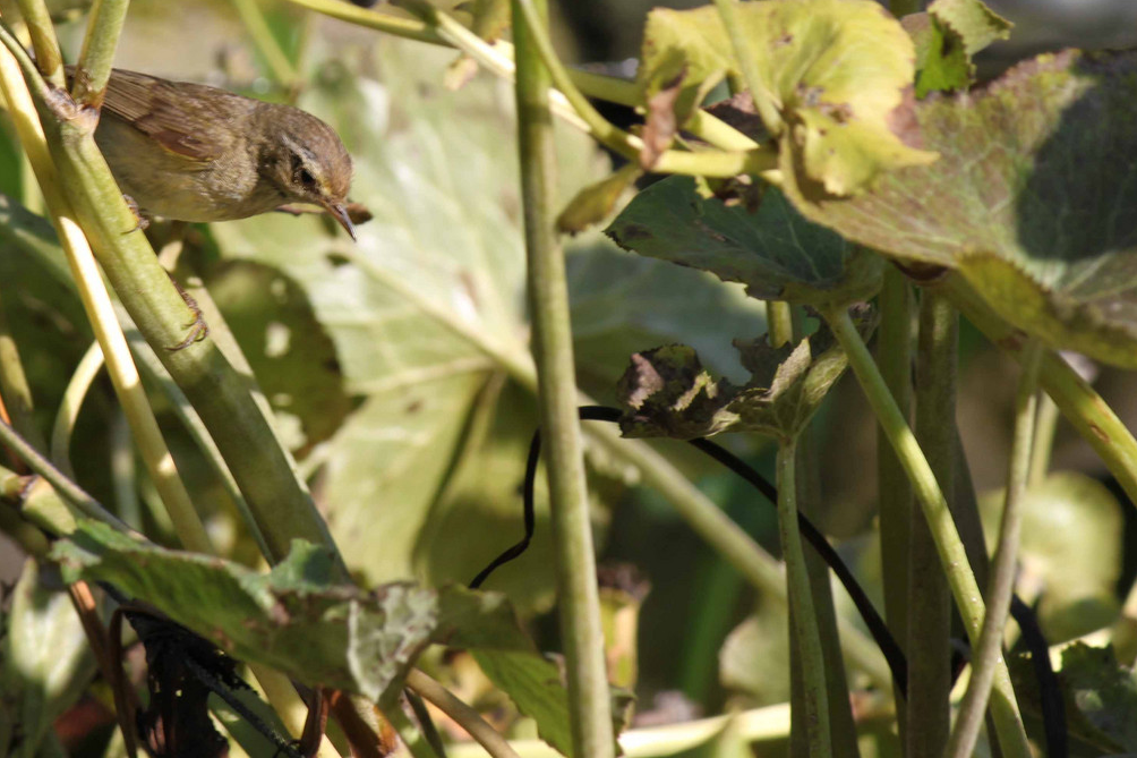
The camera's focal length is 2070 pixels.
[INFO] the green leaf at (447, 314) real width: 11.4 centimetres.
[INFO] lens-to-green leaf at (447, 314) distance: 43.3 centimetres.
